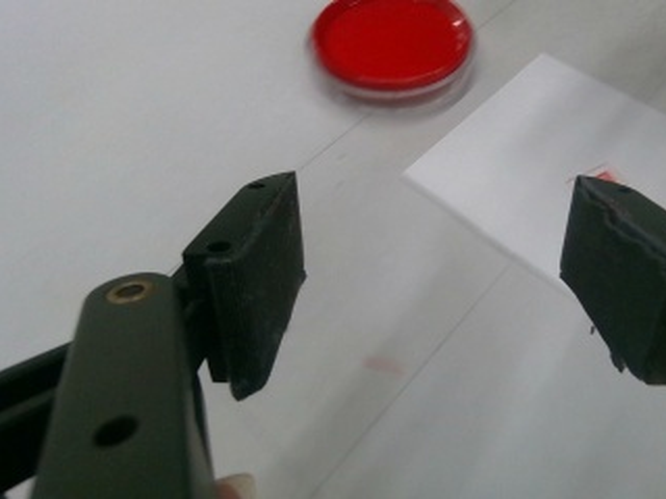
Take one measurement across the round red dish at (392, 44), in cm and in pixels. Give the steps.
Physical size ≈ 7.1 cm
Edge pixels: (315, 45), (469, 45)
Size in the image = 469 − 315 = 154 px
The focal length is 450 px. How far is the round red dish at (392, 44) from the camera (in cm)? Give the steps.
Distance from the camera = focal length × physical size ÷ size in the image = 450 × 7.1 ÷ 154 = 20.7 cm
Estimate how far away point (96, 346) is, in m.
0.060
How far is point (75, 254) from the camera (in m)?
0.168
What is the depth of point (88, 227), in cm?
17.5
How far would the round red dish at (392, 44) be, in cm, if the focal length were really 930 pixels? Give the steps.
Distance from the camera = focal length × physical size ÷ size in the image = 930 × 7.1 ÷ 154 = 42.9 cm
